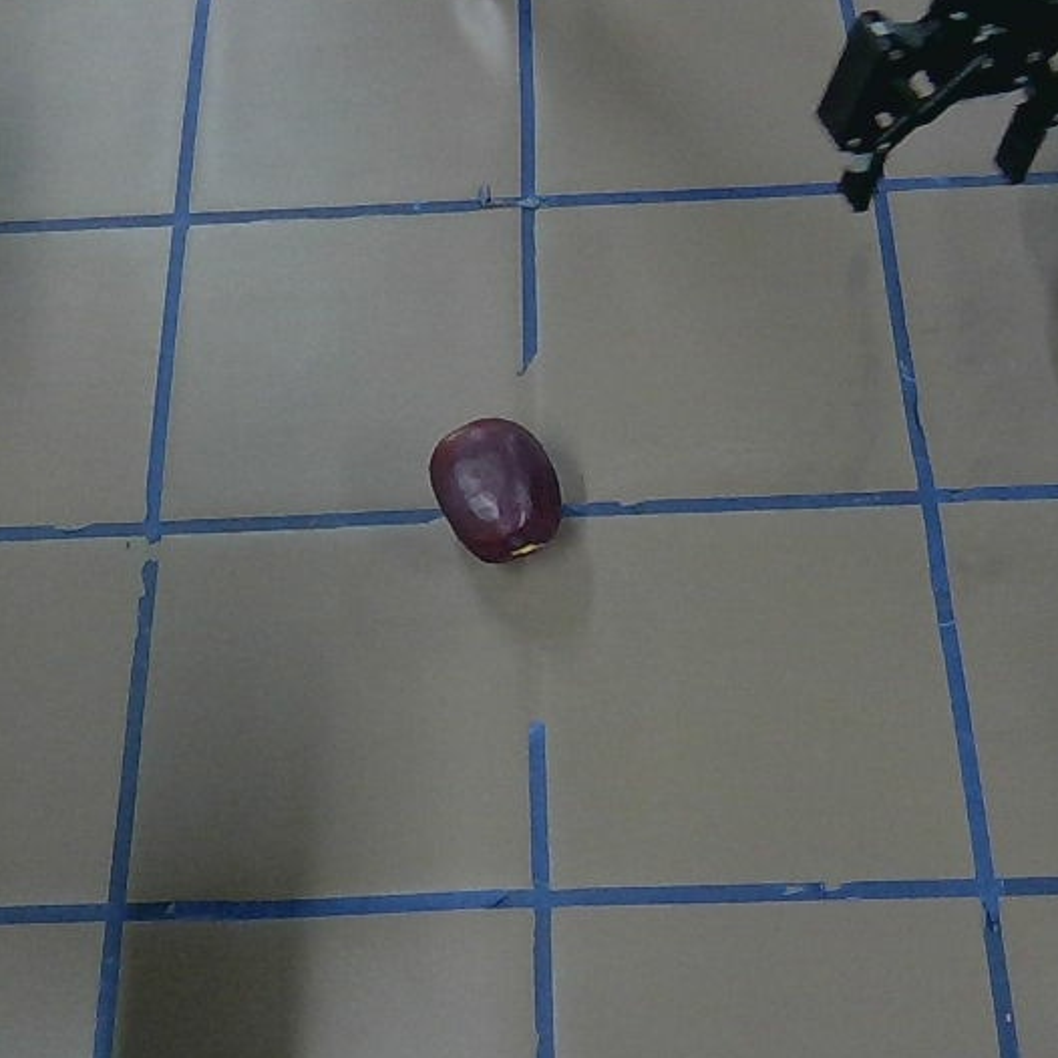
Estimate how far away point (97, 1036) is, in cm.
76.8
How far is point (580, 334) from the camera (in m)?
0.938
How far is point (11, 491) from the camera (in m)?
0.908
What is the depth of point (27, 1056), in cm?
76.8
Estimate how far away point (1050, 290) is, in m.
0.933
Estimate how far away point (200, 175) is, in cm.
100.7
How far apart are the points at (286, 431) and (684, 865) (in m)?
0.373
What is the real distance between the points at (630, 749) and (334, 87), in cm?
54.2
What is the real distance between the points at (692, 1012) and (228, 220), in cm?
61.0
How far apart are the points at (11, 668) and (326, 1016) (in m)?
0.290
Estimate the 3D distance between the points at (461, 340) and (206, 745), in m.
0.314
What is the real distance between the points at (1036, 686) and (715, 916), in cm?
23.6
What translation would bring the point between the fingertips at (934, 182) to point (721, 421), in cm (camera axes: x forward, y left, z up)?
16.7, 8.6, -11.2
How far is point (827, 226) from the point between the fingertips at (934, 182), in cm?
22.4
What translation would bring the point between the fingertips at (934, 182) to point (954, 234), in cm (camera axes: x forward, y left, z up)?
21.6, -8.0, 1.9
